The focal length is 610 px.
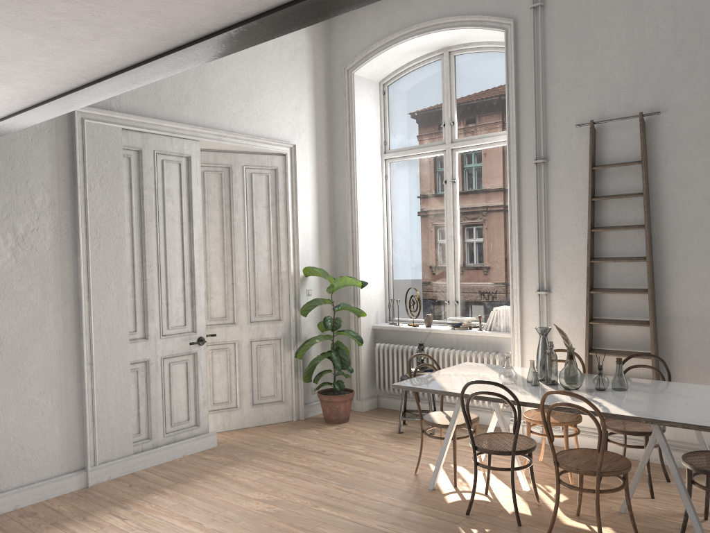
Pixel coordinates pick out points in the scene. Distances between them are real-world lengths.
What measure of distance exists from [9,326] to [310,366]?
2961mm

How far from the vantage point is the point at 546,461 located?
504cm

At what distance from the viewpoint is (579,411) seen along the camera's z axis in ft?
11.9

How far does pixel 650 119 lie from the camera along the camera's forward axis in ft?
16.0

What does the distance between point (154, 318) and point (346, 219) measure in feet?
8.20

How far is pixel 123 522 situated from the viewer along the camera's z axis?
4071 mm

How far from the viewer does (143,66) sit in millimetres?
2321

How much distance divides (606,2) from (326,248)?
3.61 metres

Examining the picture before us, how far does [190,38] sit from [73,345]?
3343 mm

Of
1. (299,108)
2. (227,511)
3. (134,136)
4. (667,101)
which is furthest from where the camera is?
(299,108)

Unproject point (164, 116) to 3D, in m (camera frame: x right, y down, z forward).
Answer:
(-1.65, -1.35, 5.32)

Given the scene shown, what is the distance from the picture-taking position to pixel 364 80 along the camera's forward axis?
690 centimetres

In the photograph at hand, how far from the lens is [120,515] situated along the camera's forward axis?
4.19 meters

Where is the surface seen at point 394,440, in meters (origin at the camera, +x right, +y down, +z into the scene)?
(0.37, 1.57, 5.73)

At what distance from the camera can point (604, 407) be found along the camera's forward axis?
3656 mm

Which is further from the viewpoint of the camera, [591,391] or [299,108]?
[299,108]

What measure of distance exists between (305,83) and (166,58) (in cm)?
464

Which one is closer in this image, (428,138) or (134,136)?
(134,136)

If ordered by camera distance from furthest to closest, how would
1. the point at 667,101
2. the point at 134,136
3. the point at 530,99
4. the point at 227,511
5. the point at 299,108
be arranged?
the point at 299,108, the point at 530,99, the point at 134,136, the point at 667,101, the point at 227,511

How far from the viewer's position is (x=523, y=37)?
552 cm

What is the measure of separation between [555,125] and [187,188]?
10.9 ft

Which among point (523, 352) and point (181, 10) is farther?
point (523, 352)

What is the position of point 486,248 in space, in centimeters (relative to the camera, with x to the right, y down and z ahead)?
(136, -25, 637)
